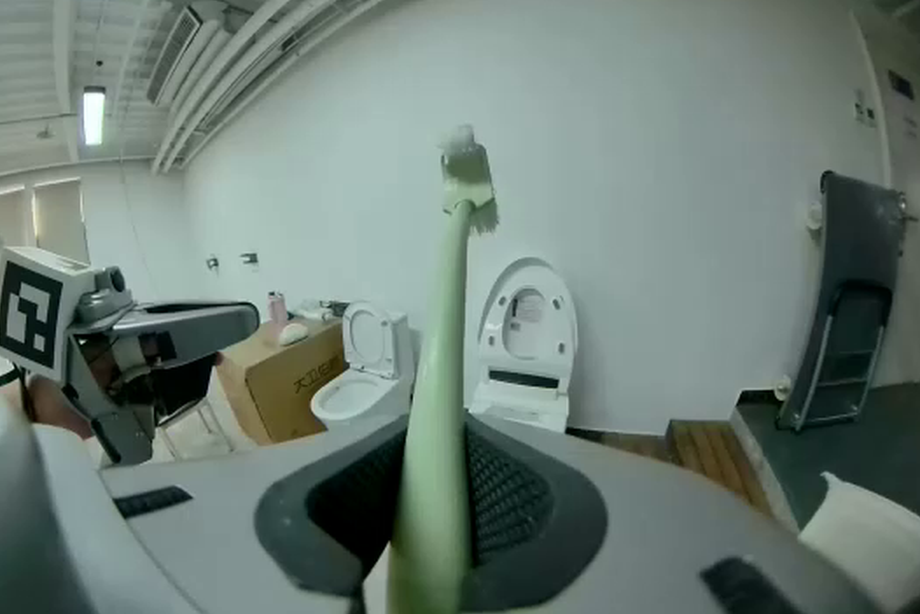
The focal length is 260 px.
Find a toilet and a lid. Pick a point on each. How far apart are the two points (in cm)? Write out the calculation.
Toilet: at (529, 327), depth ~ 113.6 cm
Lid: at (366, 324), depth ~ 142.9 cm
Difference in the image plane ~ 80.0 cm
Depth difference = 142.9 - 113.6 = 29.3 cm
Straight-line distance = sqrt(difference in the image plane**2 + depth difference**2) = sqrt(80.0**2 + 29.3**2) = 85.2 cm
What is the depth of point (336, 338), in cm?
159.4
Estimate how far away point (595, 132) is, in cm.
90.6
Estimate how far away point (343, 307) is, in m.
1.757
